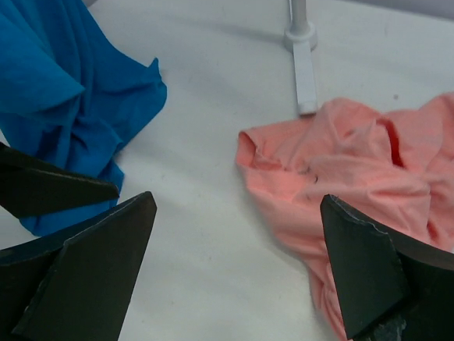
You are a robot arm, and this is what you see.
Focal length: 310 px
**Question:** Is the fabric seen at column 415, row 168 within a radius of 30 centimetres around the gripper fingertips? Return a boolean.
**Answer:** true

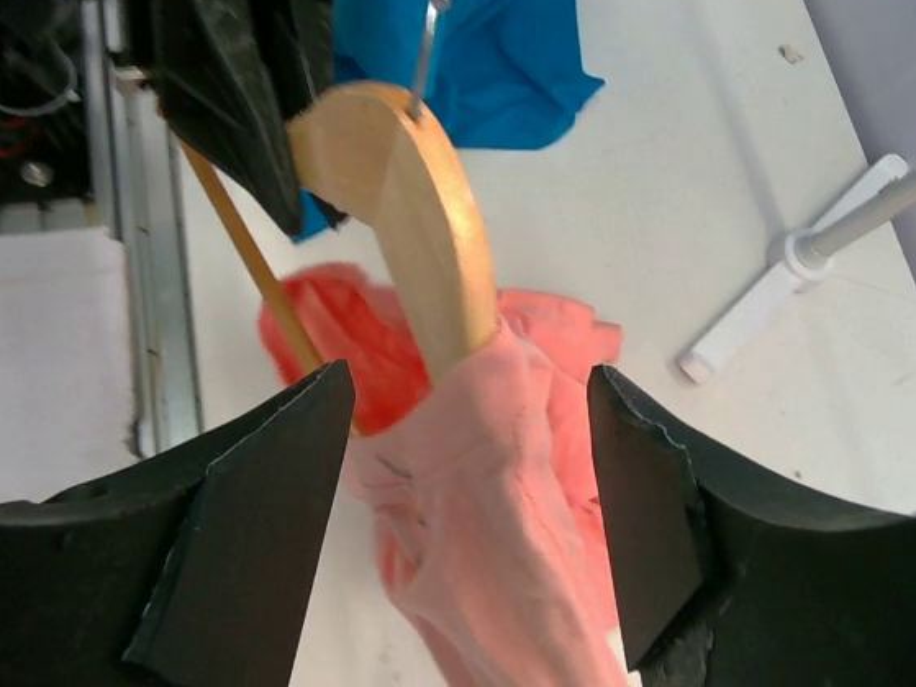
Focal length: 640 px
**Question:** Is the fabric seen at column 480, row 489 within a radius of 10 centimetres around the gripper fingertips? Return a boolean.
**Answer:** true

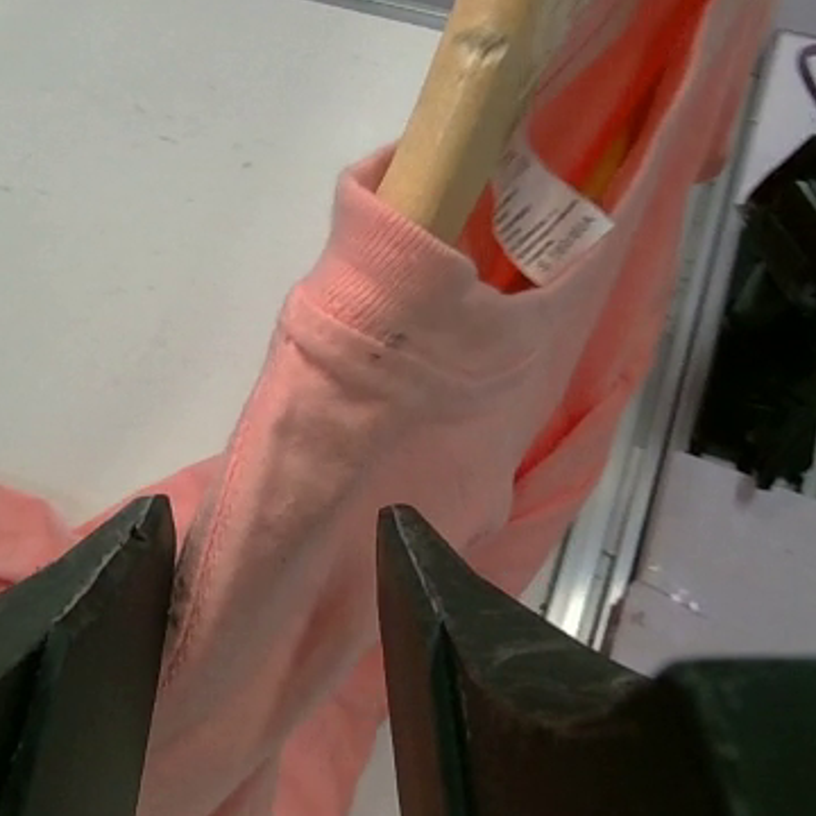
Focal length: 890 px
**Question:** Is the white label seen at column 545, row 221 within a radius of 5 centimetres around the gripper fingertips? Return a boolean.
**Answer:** false

